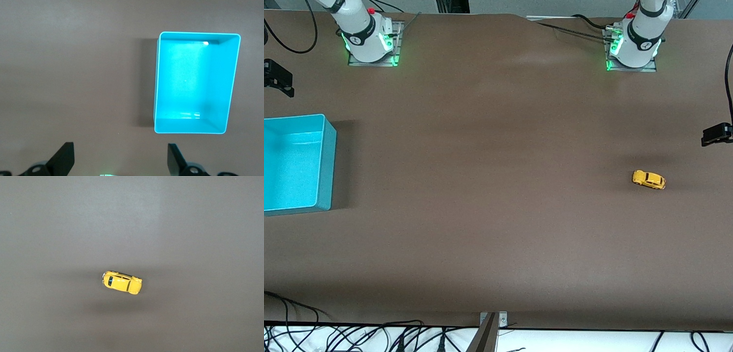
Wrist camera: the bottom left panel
How far does the car at x=122, y=282 extend at its longest (centimeters)? Format: JSON

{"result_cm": 10.9}

Does the car at x=122, y=282 have a width larger than 2.8 cm? Format: JSON

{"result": true}

Please report the distance between the lens and the car at x=122, y=282. In centimeters, please. Format: JSON

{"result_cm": 47.8}

